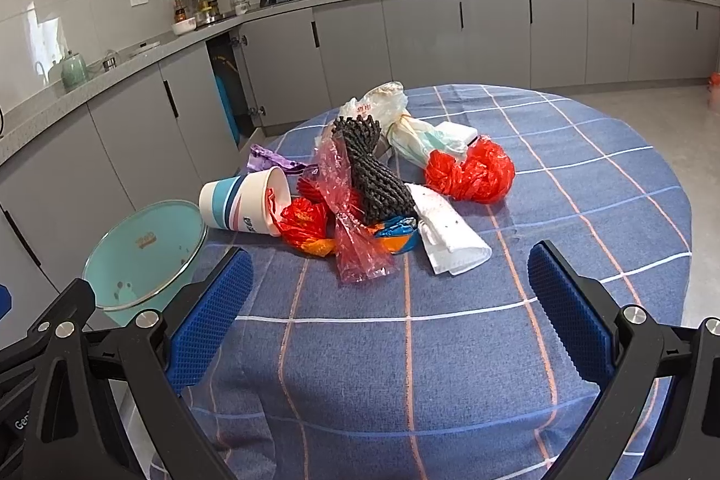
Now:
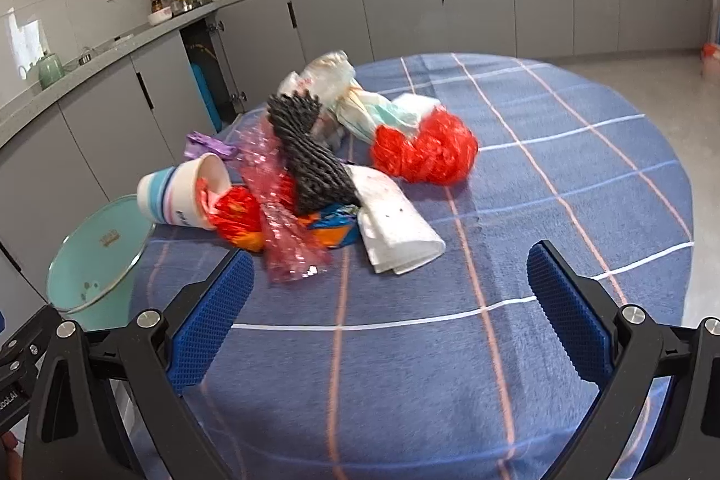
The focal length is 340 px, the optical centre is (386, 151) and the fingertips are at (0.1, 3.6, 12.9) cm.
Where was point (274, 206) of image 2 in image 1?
[347, 216]
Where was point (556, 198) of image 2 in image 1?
[578, 216]
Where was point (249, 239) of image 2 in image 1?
[317, 245]
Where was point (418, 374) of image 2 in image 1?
[479, 352]
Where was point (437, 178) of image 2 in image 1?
[481, 196]
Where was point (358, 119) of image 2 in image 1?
[409, 143]
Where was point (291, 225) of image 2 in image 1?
[362, 232]
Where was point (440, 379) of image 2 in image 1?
[496, 356]
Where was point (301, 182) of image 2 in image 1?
[370, 196]
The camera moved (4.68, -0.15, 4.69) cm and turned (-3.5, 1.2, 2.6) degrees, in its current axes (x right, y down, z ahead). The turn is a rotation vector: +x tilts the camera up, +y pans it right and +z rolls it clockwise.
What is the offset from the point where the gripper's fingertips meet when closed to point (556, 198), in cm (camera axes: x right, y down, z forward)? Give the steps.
Same point in image 1: (578, 216)
Lens distortion: too large to triangulate
Depth by eye ≈ 25.9 cm
Right of the camera ≈ 14.3 cm
Down from the camera ≈ 4.0 cm
Offset = (right, down, depth) - fingertips = (14.3, 4.0, 25.9) - (0.1, 3.6, 12.9) = (14.2, 0.4, 13.0) cm
Between the fingers? no
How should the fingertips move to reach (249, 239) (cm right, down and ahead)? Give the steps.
Same point in image 1: (317, 245)
Lens distortion: too large to triangulate
Depth by eye ≈ 25.8 cm
Right of the camera ≈ -11.3 cm
Down from the camera ≈ 7.2 cm
Offset = (right, down, depth) - fingertips = (-11.3, 7.2, 25.8) - (0.1, 3.6, 12.9) = (-11.4, 3.6, 12.9) cm
Between the fingers? no
